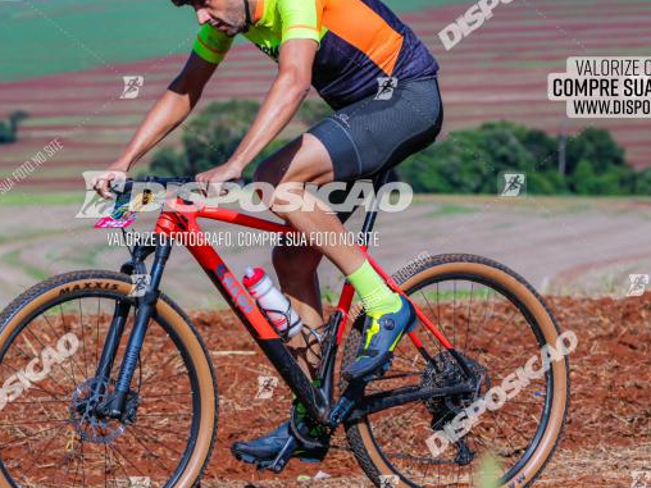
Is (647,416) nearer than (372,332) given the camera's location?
No

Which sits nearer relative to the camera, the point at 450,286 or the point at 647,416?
the point at 450,286

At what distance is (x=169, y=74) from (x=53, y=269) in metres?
4.53

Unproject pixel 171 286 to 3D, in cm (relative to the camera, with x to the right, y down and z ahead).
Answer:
(-119, 33, 2178)

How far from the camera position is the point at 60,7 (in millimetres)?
45786

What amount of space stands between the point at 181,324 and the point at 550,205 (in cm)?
2109

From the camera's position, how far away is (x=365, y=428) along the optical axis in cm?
1137

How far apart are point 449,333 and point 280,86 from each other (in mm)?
6915

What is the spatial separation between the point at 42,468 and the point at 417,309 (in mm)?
2164

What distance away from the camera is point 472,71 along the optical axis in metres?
38.4

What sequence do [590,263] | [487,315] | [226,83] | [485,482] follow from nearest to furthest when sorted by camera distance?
[485,482]
[487,315]
[590,263]
[226,83]

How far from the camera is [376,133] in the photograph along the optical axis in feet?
35.2

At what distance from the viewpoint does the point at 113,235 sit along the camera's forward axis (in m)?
10.7

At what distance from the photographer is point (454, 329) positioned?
17.0 meters

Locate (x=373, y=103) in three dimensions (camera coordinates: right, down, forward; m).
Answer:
(0.19, -0.55, 10.93)

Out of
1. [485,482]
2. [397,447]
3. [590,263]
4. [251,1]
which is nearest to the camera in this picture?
[485,482]

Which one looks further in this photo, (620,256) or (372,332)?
(620,256)

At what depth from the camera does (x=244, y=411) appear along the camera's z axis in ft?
47.9

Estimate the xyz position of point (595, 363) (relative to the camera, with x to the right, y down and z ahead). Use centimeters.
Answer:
(155, 68, 1625)

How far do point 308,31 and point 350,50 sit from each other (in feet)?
2.06

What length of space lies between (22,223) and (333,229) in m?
22.0

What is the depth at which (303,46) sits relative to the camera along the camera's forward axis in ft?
33.8

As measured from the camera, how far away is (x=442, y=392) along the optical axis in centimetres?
1173
